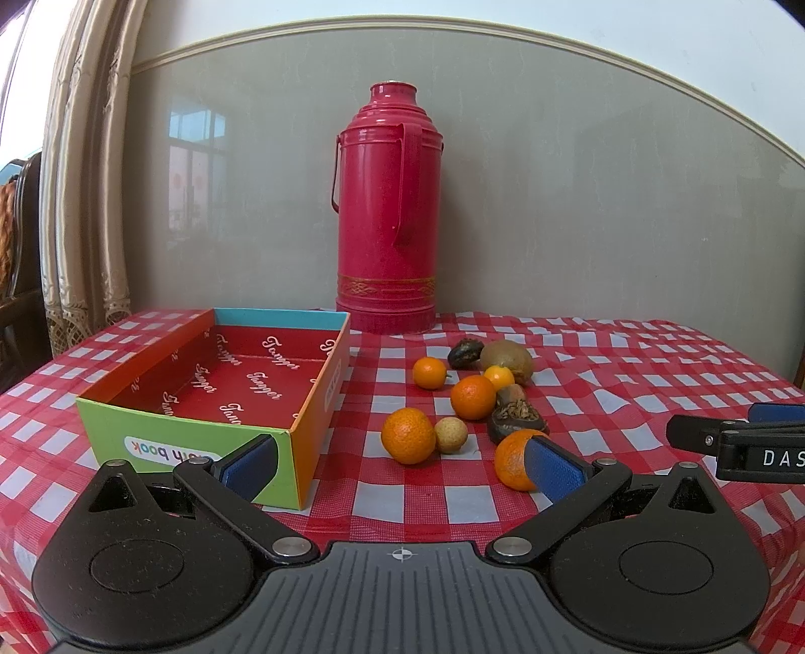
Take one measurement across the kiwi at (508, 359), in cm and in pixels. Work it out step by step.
Actual size ≈ 5.6 cm
Edges: (482, 350), (533, 369)
Size in the image = √((533 − 482)² + (369 − 350)²) = 54 px
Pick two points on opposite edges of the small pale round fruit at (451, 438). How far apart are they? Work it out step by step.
Actual size ≈ 2.6 cm
Edges: (449, 416), (453, 452)
Size in the image = √((453 − 449)² + (452 − 416)²) = 36 px
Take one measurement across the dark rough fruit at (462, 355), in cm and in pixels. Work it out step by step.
Actual size ≈ 4.1 cm
Edges: (452, 368), (477, 340)
Size in the image = √((477 − 452)² + (368 − 340)²) = 38 px
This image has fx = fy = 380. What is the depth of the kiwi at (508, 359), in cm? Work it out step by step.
Depth = focal length × actual size / size in the image = 380 × 5.6 / 54 = 39.4 cm
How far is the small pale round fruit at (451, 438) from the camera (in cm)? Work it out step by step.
Depth = focal length × actual size / size in the image = 380 × 2.6 / 36 = 27.4 cm
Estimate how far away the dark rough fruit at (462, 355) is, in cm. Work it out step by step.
Depth = focal length × actual size / size in the image = 380 × 4.1 / 38 = 41.0 cm
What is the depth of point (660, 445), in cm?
26.0
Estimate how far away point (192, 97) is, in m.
0.521
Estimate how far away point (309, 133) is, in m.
0.559
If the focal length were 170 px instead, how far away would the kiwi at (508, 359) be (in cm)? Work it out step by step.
Depth = focal length × actual size / size in the image = 170 × 5.6 / 54 = 17.6 cm
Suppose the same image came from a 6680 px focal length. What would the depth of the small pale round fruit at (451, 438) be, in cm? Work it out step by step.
Depth = focal length × actual size / size in the image = 6680 × 2.6 / 36 = 482.4 cm
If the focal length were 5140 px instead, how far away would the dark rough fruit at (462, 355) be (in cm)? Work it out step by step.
Depth = focal length × actual size / size in the image = 5140 × 4.1 / 38 = 554.6 cm
